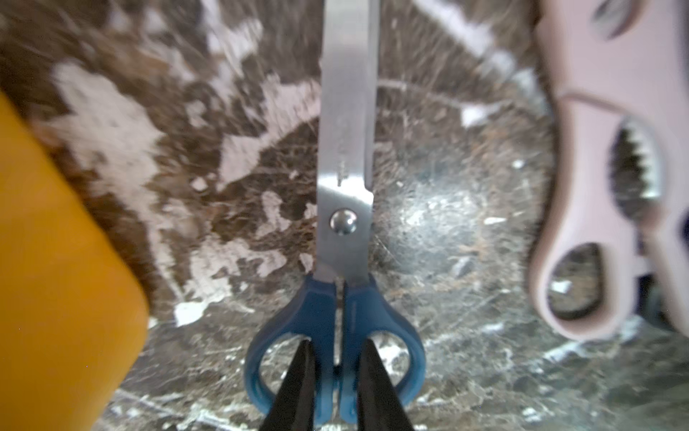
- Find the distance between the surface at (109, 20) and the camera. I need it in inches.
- Looks like 2.7 in.
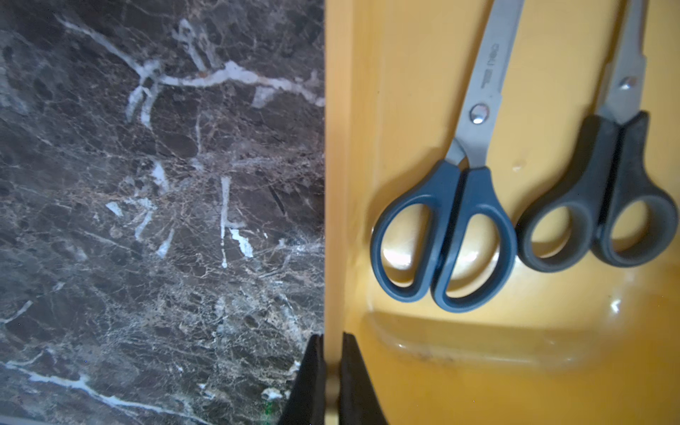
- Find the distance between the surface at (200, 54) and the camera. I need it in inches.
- Looks like 4.4 in.
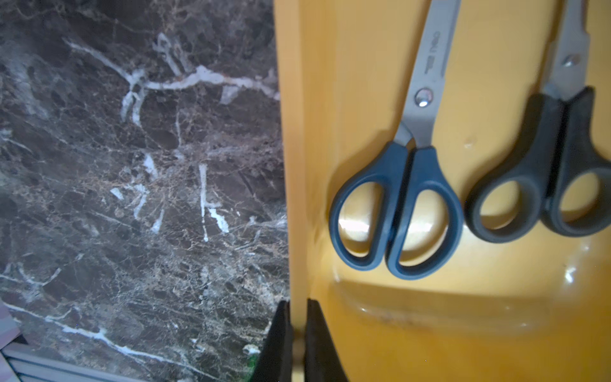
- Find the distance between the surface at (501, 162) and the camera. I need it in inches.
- Looks like 4.4 in.
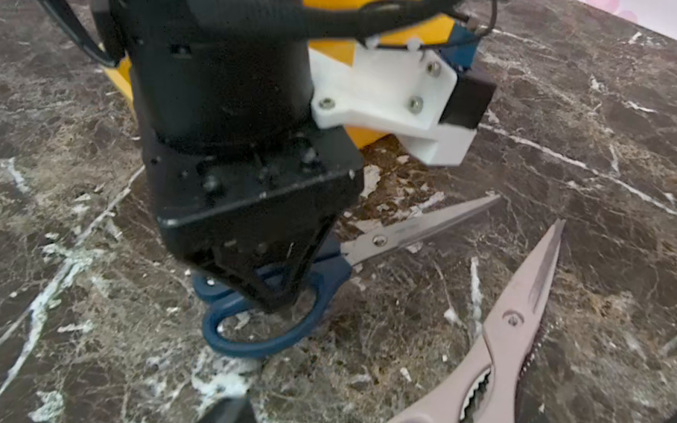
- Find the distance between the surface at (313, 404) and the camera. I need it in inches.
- Looks like 10.0 in.
